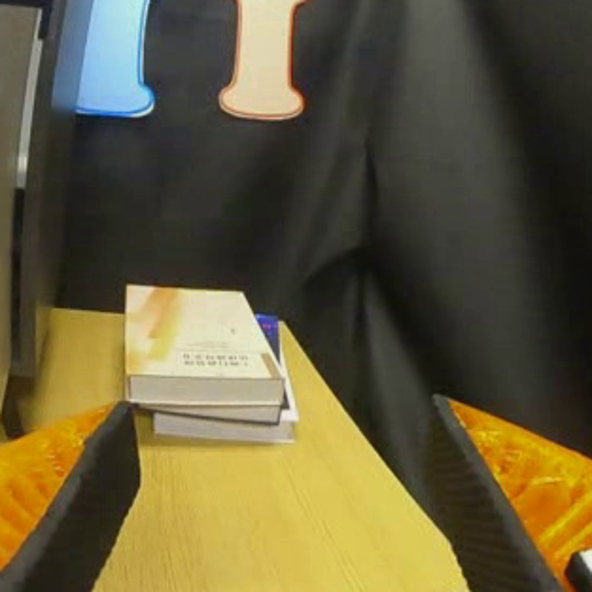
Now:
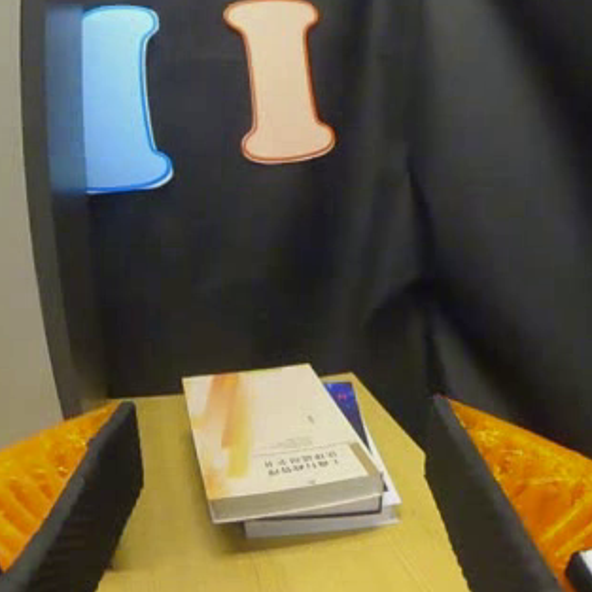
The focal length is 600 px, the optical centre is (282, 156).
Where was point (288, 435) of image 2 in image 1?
[208, 338]
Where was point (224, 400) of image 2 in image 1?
[159, 305]
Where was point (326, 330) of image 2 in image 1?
[268, 276]
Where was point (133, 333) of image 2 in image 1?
[91, 244]
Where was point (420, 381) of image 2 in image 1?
[348, 335]
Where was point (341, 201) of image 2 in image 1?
[301, 165]
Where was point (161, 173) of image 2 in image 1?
[144, 105]
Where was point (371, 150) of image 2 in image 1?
[336, 126]
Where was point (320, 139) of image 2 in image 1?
[290, 103]
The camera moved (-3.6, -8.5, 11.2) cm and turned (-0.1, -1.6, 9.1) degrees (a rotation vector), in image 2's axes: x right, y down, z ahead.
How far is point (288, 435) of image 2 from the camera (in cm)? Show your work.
Same point in image 1: (208, 338)
Lens distortion: too large to triangulate
Depth ≈ 60.7 cm
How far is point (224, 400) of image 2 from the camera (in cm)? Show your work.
Same point in image 1: (159, 305)
Lens distortion: too large to triangulate
Depth ≈ 68.8 cm
